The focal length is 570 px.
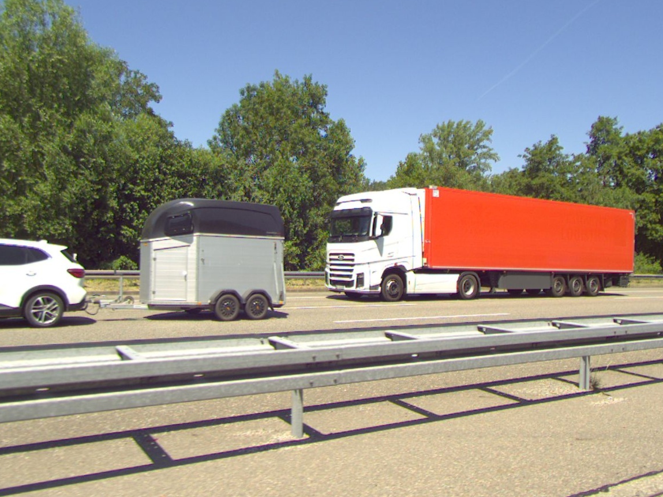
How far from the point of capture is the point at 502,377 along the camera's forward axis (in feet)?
23.4

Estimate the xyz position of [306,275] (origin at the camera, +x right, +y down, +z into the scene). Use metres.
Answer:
(-0.66, 0.64, 13.98)

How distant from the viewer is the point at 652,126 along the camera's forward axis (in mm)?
55241

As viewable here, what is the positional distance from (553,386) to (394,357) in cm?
291

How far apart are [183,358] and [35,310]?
8.22m

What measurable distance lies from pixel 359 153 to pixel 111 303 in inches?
1858

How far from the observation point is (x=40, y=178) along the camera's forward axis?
2132 centimetres

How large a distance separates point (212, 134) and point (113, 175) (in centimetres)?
793

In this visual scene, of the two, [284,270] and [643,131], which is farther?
[643,131]

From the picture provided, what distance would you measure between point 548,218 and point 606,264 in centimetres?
503

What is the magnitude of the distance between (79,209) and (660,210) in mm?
47393

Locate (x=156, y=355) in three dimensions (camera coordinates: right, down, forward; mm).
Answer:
(-1125, 660, 3556)

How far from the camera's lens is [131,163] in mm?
24568

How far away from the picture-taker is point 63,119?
2170cm

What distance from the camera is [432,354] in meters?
5.11

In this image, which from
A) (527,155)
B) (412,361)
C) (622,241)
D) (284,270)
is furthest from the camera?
(527,155)

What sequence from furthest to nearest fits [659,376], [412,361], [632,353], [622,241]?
[622,241] > [632,353] > [659,376] > [412,361]

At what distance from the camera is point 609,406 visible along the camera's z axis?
6.04 meters

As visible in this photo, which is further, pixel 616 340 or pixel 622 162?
pixel 622 162

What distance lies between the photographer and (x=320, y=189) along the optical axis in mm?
30158

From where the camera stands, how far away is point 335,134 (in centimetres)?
3415

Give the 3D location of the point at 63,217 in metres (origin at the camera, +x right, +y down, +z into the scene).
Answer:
(-10.27, -1.14, 20.99)

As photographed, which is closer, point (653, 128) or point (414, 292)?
point (414, 292)
